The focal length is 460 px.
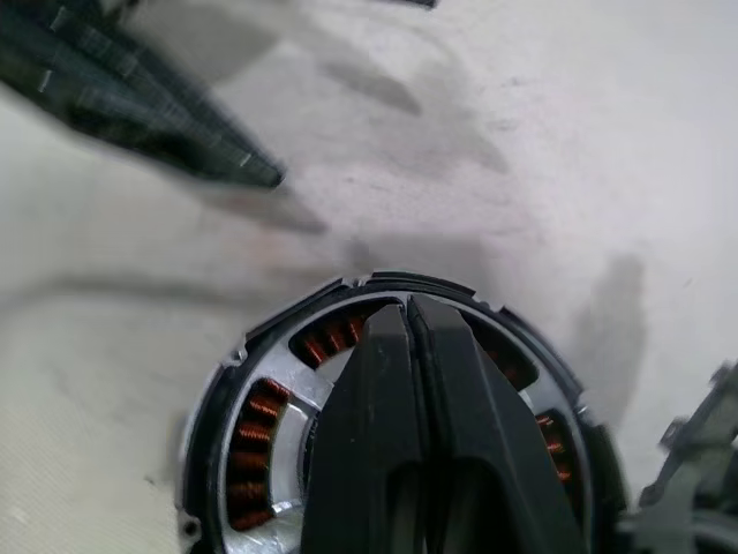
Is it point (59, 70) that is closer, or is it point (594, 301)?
point (59, 70)

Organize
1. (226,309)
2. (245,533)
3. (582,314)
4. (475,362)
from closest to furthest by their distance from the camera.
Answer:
1. (475,362)
2. (245,533)
3. (226,309)
4. (582,314)

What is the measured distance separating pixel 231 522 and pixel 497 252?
121 millimetres

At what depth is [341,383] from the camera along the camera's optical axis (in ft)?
0.23

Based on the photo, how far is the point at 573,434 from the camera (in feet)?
0.33

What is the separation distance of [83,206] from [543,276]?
153mm

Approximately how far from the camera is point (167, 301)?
0.414 feet

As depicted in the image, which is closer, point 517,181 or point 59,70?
point 59,70

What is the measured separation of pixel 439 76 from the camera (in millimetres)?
197

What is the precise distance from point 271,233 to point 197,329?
0.04 metres

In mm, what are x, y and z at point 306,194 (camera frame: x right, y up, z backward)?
(-20, 28, -155)

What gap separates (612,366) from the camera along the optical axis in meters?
0.15

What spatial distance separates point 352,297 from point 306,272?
3.7cm

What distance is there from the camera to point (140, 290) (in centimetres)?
12.6

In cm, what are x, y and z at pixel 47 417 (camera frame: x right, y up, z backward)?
(-7.8, -3.4, -11.0)

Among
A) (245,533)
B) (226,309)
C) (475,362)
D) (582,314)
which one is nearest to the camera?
(475,362)

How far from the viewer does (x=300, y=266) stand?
5.56 inches

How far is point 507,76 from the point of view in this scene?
0.21m

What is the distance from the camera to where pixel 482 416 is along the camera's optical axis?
62mm

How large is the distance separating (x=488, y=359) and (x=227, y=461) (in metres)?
0.06

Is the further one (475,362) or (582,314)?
(582,314)

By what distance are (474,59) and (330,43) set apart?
68 mm

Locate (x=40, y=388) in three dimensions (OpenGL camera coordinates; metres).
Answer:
(-0.081, -0.028, -0.112)
